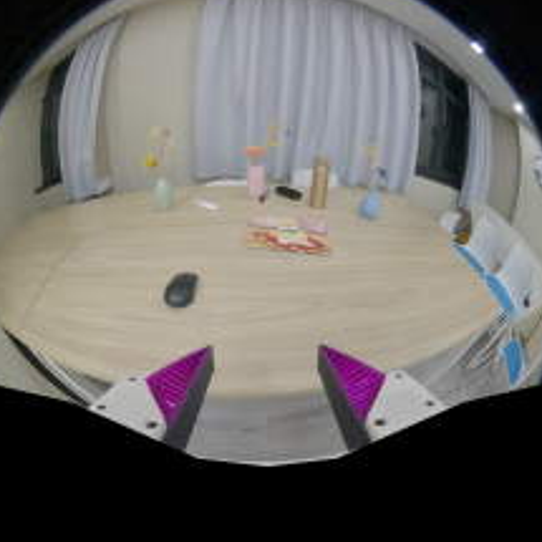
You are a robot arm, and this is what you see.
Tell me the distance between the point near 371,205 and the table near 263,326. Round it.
0.67 meters
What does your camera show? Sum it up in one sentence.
A light wooden table in a curtained room holds a dark computer mouse, a colourful flat item, some small vases with flowers and a few other small objects, with my gripper's jaws at the near edge.
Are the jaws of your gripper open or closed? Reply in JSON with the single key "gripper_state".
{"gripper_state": "open"}
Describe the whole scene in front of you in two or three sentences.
I'm facing a large, light wooden table in what looks like a meeting room, with pale grey curtains behind it and dark windows to either side. Three vases in green, pink and blue stand towards the far side, along with a tall brown cylinder and some small black and white items, while a colourful flat item and a black mouse lie nearer to me. White chairs with blue seats are on the right, and my two gripper jaws with purple inner faces show at the bottom.
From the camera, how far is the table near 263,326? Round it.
0.40 meters
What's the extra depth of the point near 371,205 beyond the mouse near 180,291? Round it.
0.37 meters
